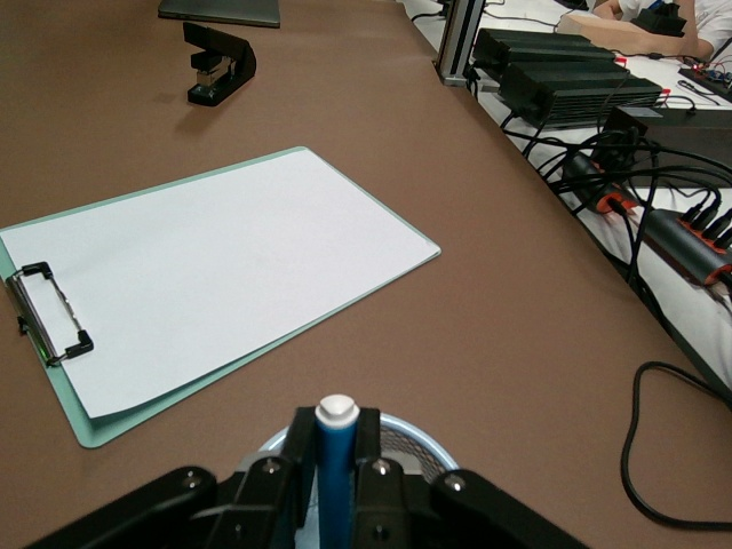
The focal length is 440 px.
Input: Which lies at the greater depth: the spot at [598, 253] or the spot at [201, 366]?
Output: spot at [598, 253]
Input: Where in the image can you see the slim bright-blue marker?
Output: [337, 469]
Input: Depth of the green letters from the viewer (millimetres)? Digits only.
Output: Can't see any green letters
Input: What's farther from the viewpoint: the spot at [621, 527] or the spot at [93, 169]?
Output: spot at [93, 169]
